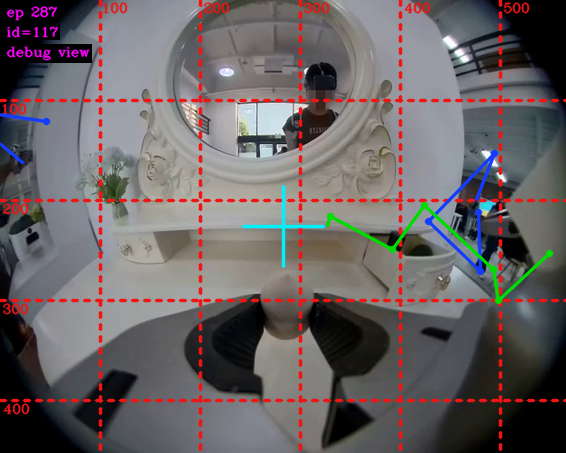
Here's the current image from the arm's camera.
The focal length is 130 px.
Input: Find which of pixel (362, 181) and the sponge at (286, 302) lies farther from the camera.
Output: pixel (362, 181)
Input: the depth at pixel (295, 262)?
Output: 0.247 meters
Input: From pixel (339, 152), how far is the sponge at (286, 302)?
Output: 0.291 meters
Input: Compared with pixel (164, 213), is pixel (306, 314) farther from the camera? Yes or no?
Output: no
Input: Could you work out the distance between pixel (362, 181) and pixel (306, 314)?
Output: 0.301 meters
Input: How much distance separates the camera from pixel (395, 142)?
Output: 0.236 meters
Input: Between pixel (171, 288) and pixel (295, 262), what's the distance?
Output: 0.224 meters
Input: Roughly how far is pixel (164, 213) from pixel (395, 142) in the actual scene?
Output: 0.575 meters
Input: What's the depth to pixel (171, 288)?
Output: 0.166 meters
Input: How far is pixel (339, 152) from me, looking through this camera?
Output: 0.249 meters
